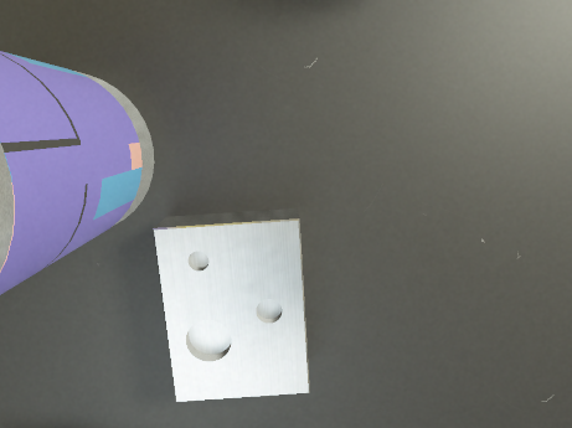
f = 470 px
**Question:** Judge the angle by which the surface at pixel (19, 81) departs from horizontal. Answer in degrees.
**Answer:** 90

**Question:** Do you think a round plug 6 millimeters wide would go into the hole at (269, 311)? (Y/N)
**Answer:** Y

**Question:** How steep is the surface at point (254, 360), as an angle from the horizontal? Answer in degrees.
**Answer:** 0

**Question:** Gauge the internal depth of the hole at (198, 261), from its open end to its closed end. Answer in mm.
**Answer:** 4

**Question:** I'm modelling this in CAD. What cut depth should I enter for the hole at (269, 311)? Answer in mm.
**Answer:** 4

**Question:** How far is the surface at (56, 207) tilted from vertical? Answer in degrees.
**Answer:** 0

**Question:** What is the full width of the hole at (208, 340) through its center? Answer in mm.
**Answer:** 15

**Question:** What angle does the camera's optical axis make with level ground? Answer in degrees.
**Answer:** 79

